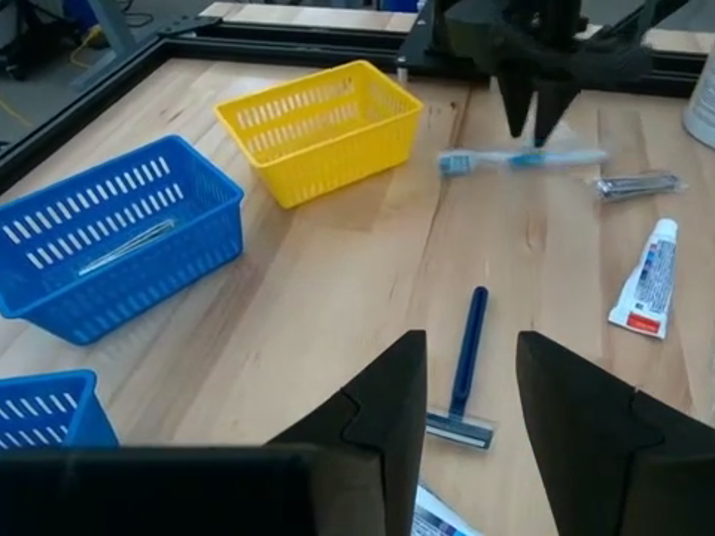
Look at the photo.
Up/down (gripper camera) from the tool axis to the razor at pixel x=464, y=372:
down
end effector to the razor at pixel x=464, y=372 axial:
162 mm
